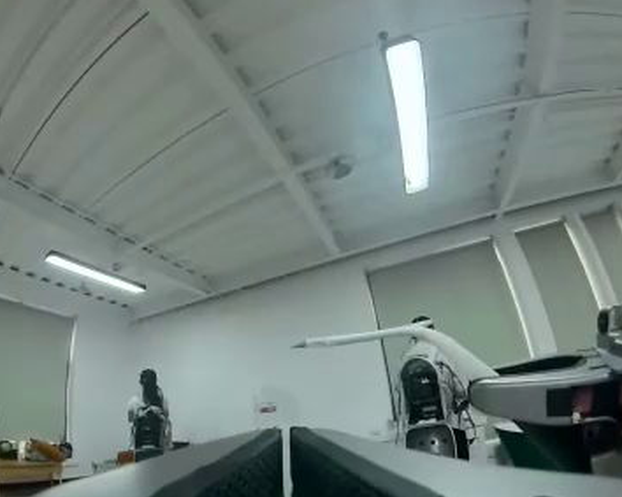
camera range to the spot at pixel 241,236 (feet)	9
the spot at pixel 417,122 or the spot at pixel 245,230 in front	spot at pixel 417,122
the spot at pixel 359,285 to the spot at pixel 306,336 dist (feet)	3
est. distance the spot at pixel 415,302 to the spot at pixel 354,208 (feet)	4
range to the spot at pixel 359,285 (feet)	10
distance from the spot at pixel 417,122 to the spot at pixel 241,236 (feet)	6
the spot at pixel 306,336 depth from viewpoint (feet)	10
